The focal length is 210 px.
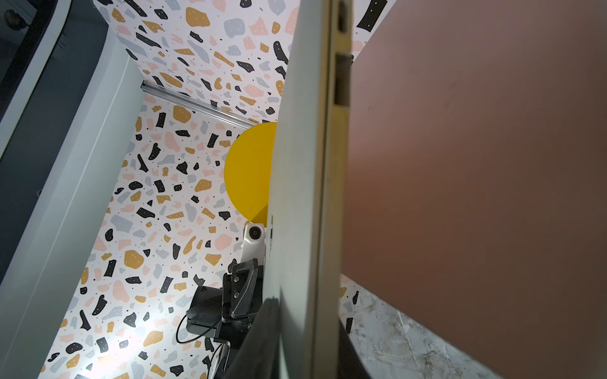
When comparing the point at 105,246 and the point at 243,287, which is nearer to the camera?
the point at 243,287

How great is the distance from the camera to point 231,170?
395mm

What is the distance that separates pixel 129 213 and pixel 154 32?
54.1 centimetres

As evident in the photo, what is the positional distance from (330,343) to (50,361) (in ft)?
3.51

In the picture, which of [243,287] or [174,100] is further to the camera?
[174,100]

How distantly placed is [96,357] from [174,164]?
62.0 cm

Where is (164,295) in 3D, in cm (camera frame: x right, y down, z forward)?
(-46.5, 34.4, 73.1)

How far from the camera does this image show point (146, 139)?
0.75 meters

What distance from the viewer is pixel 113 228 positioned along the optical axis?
28.37 inches

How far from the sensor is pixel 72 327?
0.67 meters

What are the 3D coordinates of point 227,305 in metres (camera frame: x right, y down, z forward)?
(-0.107, 0.163, 0.316)

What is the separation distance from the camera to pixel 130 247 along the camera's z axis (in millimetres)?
726

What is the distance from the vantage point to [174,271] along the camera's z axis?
29.34 inches

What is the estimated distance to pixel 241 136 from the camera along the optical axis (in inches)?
15.77

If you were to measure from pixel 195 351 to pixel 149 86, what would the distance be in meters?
0.86

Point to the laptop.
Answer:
[302, 164]

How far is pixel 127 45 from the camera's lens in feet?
1.90

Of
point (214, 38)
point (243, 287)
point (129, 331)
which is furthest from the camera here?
point (129, 331)
